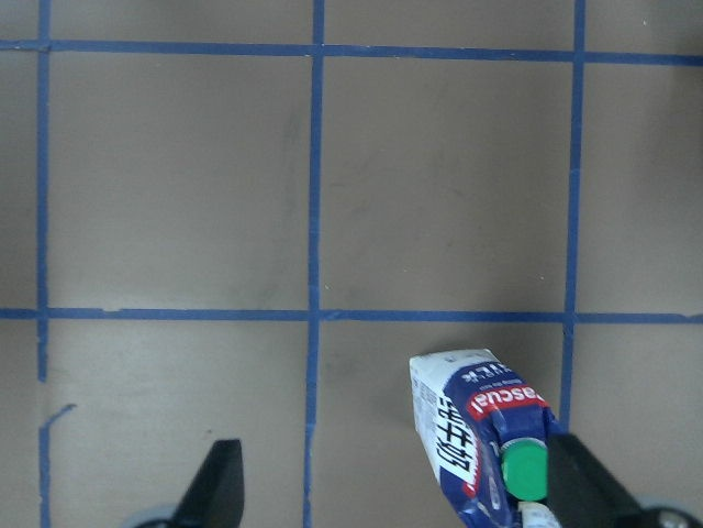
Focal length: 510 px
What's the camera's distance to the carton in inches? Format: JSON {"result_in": 12}
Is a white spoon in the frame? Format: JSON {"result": false}
